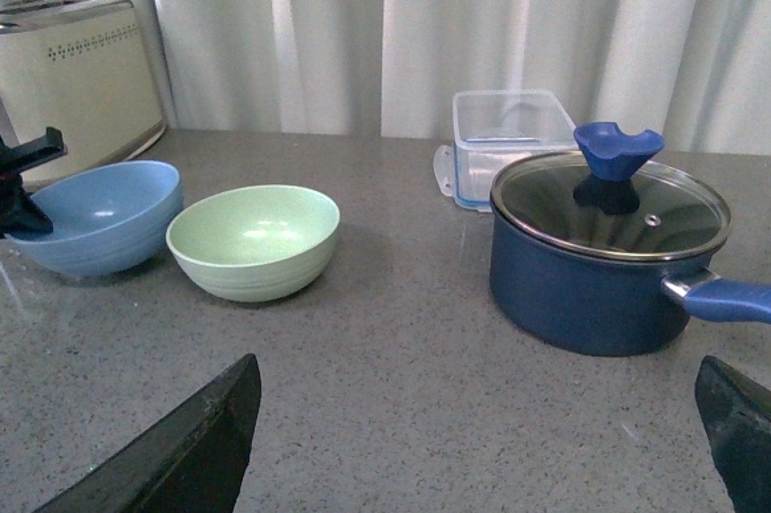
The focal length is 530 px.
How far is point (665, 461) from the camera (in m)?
0.301
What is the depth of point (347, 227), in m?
0.538
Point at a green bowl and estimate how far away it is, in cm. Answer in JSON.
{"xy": [252, 243], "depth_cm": 48.3}
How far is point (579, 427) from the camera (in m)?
0.322
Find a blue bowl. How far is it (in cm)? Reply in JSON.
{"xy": [110, 211], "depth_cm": 50.2}
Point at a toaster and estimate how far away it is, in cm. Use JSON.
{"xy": [74, 70], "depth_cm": 58.2}
